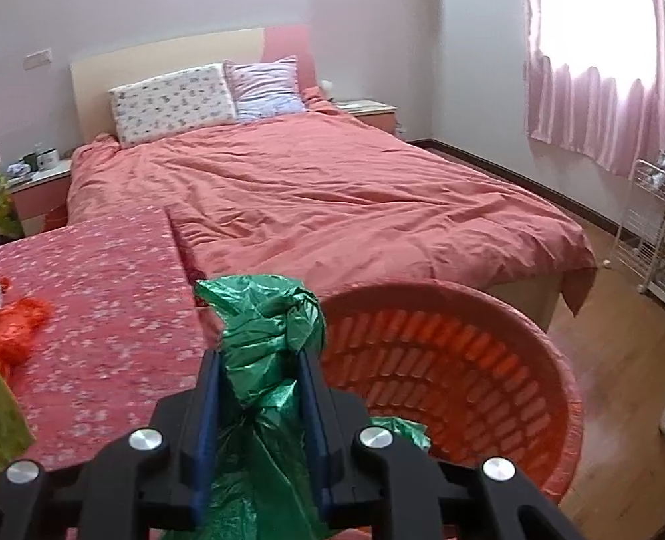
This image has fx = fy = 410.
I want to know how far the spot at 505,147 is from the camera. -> About 2.60 meters
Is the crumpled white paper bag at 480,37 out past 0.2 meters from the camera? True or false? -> Not in the image
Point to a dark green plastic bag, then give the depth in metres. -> 257,494, 0.09 meters
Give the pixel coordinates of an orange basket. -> 497,392
